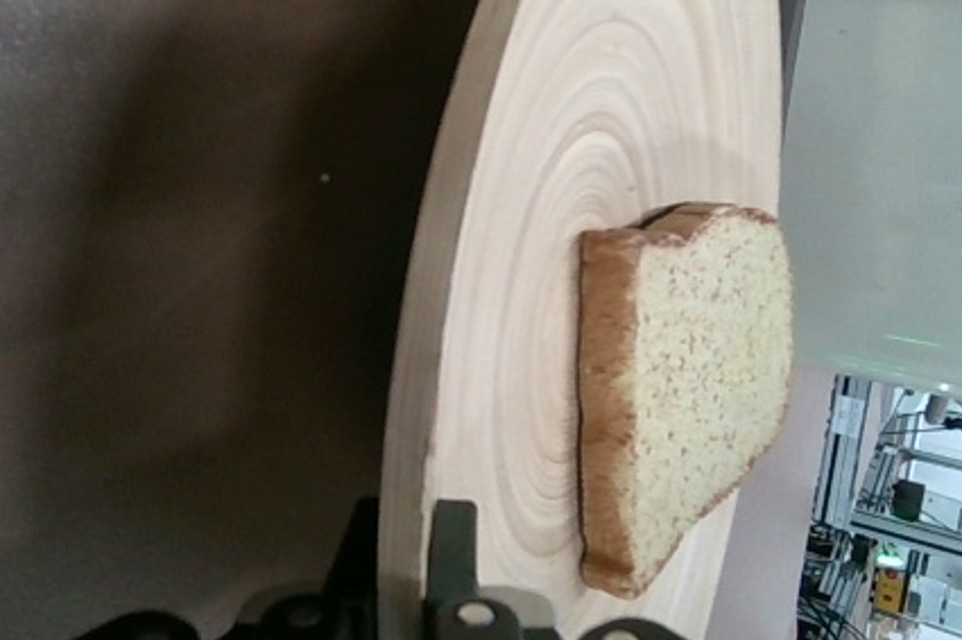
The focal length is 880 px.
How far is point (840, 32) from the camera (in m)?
0.483
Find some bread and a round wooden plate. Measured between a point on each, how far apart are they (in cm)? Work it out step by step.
Bread: pixel (689, 290), depth ≈ 27.2 cm
Round wooden plate: pixel (619, 84), depth ≈ 25.8 cm
Difference across the image ≈ 6.6 cm
Depth difference = 27.2 - 25.8 = 1.4 cm
Distance = sqrt(difference across the image^2 + depth difference^2) = sqrt(6.6^2 + 1.4^2) = 6.7 cm
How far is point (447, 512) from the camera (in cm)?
15.3
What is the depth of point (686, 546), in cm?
32.3
